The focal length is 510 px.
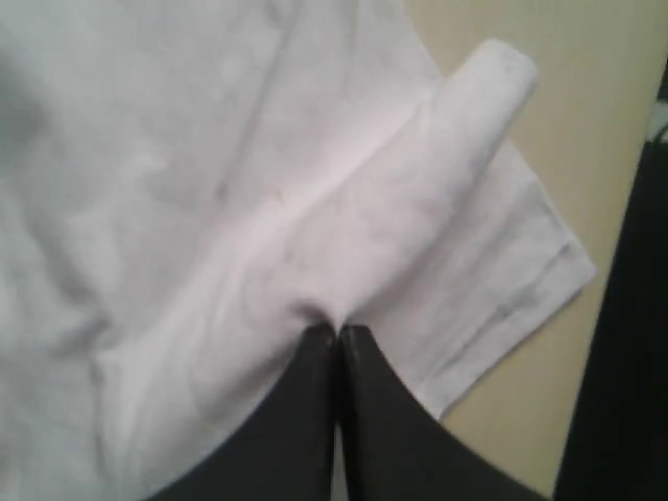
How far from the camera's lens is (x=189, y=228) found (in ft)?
0.47

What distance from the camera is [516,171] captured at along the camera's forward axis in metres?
0.17

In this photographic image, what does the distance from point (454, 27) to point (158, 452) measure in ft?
0.51

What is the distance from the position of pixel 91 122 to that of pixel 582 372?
0.626 feet

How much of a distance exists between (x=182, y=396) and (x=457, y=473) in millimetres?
91

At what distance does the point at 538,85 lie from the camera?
0.18 meters

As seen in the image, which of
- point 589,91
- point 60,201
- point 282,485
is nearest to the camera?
point 282,485

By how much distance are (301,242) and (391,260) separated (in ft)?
0.09

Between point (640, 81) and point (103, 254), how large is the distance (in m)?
0.19

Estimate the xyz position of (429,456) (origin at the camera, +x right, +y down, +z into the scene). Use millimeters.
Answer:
(13, 30, 68)

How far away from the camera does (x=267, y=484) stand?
0.06 meters

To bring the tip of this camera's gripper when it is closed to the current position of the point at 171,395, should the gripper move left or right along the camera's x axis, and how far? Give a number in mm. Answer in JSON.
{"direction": "left", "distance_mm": 44}

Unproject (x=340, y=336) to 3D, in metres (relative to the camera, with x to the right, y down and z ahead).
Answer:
(0.002, 0.023, 0.110)

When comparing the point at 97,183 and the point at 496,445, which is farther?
the point at 496,445

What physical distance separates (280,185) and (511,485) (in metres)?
0.11

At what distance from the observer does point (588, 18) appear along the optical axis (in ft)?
0.59

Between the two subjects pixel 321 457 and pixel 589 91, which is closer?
pixel 321 457

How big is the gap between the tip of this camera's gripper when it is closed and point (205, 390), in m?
0.04

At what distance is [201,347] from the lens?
13.7cm

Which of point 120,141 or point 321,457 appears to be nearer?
point 321,457

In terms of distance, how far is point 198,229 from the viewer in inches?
5.73

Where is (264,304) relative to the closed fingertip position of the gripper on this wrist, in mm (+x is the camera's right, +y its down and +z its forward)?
(-20, -11, 18)

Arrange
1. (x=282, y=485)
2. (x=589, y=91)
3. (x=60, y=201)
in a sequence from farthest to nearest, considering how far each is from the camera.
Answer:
(x=589, y=91), (x=60, y=201), (x=282, y=485)

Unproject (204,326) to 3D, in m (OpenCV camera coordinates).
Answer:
(-0.035, 0.027, 0.139)

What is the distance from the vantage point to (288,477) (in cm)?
6.2

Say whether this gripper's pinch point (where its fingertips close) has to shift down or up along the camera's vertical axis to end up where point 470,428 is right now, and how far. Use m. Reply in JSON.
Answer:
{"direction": "down", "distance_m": 0.042}

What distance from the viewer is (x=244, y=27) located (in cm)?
14.7
